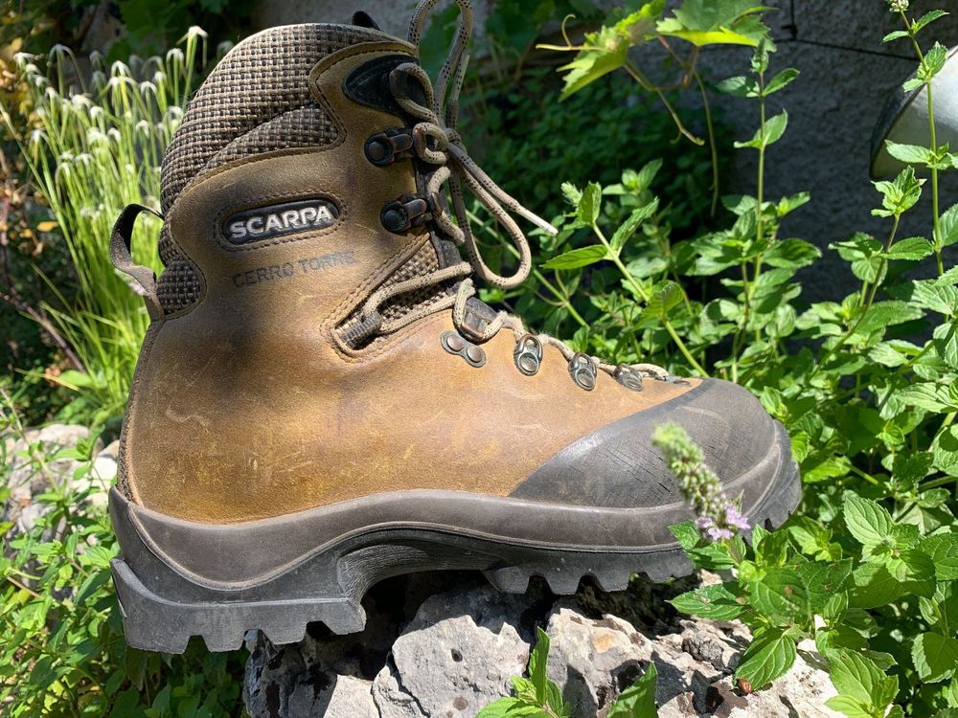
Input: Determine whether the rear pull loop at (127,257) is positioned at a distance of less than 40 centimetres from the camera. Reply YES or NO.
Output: NO
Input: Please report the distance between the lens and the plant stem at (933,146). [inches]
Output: 23.5 inches
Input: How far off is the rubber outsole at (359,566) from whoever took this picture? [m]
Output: 0.541 metres
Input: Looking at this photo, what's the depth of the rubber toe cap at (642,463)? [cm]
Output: 55.3 centimetres
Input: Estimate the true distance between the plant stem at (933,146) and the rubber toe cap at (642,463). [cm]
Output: 21.4 centimetres
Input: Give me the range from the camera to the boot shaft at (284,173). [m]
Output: 0.530 metres
